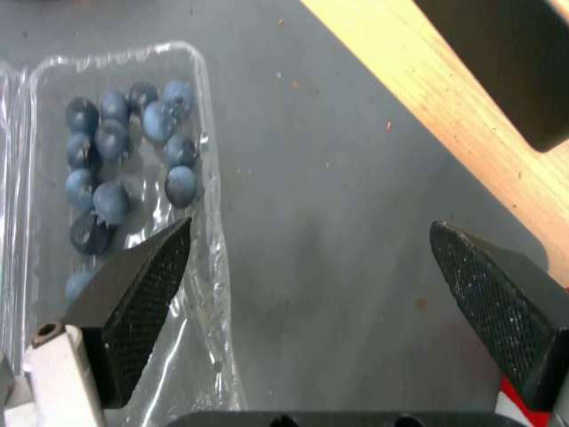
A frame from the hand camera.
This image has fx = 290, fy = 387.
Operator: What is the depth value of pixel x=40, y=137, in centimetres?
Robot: Roughly 18.7 cm.
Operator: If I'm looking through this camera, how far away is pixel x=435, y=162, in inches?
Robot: Roughly 10.7 in.
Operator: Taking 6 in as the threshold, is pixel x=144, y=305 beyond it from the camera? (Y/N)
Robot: N.
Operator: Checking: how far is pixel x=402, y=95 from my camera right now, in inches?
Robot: Roughly 11.4 in.
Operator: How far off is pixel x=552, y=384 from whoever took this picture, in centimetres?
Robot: Roughly 7.0 cm.
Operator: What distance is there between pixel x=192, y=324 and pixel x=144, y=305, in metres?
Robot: Roughly 0.101 m.
